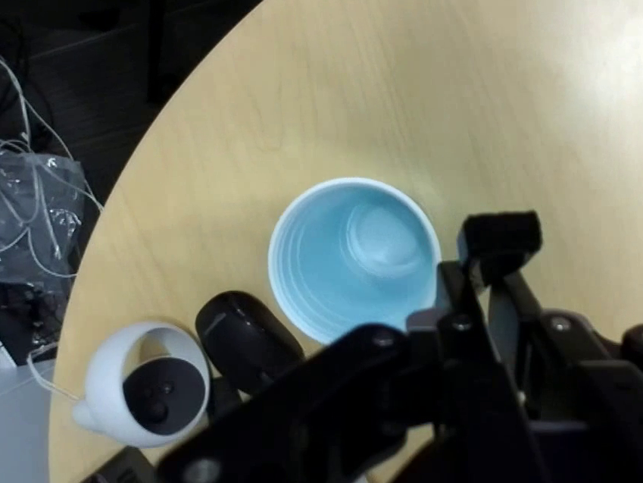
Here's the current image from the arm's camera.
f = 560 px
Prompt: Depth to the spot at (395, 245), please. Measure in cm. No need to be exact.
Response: 40 centimetres

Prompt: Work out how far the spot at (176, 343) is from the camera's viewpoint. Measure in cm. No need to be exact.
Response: 45 centimetres

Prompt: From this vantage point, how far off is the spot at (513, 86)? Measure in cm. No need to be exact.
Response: 38 centimetres

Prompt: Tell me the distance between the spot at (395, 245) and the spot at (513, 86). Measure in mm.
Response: 140 millimetres

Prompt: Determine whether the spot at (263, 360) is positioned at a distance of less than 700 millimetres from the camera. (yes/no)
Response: Yes

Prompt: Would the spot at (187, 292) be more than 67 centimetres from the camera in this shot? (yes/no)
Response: No

